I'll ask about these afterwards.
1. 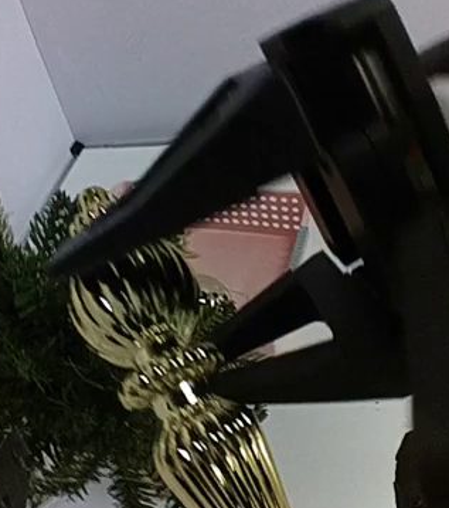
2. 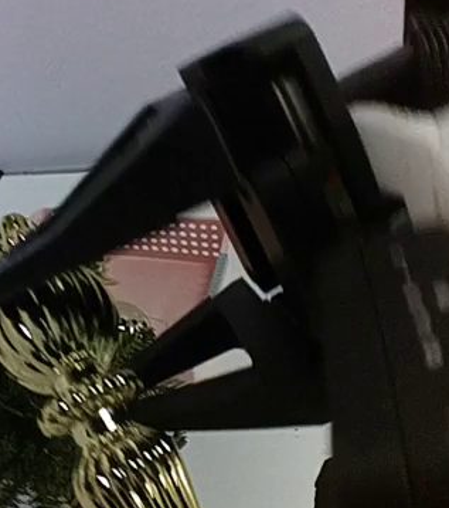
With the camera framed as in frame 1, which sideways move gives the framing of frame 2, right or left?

right

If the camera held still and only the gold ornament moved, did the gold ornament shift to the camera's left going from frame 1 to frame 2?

yes

